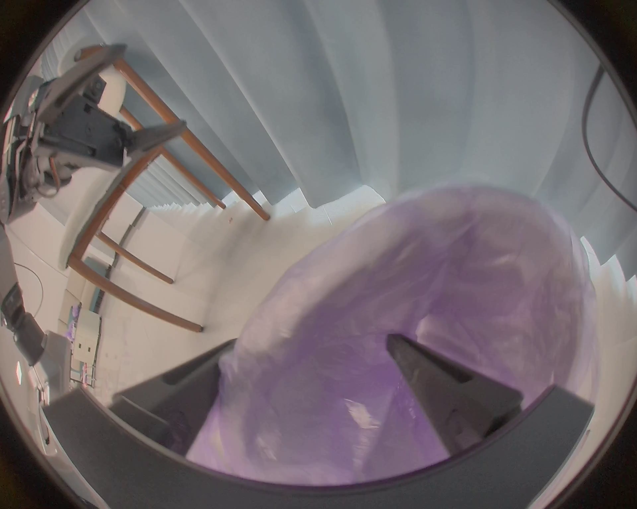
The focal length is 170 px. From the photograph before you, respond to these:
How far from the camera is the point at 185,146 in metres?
0.431

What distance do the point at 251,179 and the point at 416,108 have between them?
46.6 centimetres

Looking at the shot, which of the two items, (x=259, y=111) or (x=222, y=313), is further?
(x=222, y=313)

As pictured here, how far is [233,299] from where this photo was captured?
473 mm

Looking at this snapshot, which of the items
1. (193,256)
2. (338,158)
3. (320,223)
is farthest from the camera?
(193,256)

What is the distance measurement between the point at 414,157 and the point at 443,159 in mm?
64

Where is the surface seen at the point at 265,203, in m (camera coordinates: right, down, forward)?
(-0.186, -0.181, 0.584)

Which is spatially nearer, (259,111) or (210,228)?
(259,111)

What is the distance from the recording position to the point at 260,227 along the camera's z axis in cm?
58.0

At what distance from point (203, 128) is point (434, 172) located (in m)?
0.560

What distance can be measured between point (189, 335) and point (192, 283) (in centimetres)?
22.1

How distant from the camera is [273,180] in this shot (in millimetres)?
503

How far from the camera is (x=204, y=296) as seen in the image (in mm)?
540

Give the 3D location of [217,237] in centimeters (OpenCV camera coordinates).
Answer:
(-43.9, -7.8, 68.5)

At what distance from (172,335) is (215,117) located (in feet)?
2.561

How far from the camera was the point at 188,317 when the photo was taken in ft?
1.744

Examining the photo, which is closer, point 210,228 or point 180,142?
point 180,142

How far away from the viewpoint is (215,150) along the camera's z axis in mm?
386

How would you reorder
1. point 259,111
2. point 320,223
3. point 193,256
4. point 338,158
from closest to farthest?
1. point 259,111
2. point 338,158
3. point 320,223
4. point 193,256

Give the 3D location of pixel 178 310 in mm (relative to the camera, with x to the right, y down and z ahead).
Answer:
(-585, 234, 577)

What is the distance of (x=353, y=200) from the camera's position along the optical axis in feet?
1.540

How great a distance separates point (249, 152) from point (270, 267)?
328mm

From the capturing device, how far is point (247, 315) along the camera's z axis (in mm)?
430
